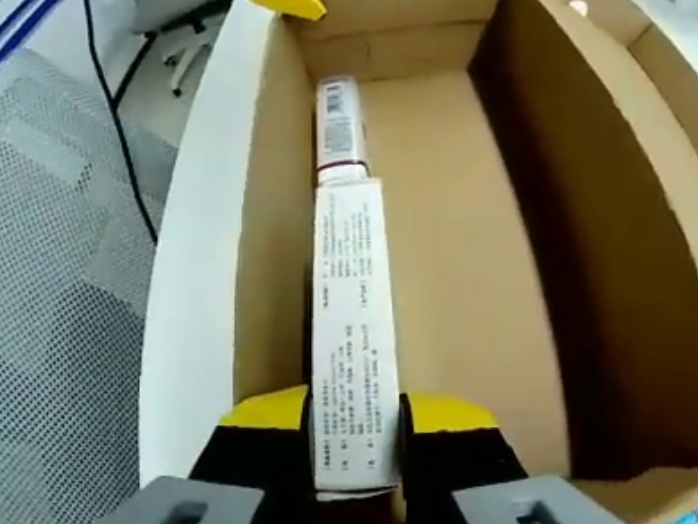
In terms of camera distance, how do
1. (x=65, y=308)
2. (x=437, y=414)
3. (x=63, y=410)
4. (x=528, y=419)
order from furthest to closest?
(x=65, y=308) > (x=63, y=410) > (x=528, y=419) > (x=437, y=414)

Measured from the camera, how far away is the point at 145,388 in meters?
0.200

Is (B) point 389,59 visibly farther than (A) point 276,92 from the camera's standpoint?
Yes

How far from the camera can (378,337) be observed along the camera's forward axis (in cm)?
12.0

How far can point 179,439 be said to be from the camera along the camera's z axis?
185mm

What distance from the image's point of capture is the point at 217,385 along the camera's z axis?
0.195m

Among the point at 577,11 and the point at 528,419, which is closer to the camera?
the point at 528,419

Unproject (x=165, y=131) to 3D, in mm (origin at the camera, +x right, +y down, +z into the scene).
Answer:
(-818, -559, 1458)

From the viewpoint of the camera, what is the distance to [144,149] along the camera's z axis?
0.862ft

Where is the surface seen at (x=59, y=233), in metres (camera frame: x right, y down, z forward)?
(-0.200, -0.014, 0.205)

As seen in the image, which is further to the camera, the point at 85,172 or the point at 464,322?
the point at 85,172

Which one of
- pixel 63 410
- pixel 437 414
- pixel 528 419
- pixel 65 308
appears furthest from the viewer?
pixel 65 308

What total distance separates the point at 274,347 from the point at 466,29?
234 mm

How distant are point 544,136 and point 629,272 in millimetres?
97

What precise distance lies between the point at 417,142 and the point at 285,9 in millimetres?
119

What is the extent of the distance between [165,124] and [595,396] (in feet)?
5.782

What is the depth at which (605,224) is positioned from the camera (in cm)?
14.2

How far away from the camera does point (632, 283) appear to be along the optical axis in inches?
4.92

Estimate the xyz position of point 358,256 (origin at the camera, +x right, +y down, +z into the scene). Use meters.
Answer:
(0.004, -0.002, 0.135)

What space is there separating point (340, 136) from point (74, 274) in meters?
0.206

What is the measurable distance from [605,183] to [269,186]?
0.149 m

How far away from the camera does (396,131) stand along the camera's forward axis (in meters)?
0.239

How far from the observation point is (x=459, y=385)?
0.563 feet
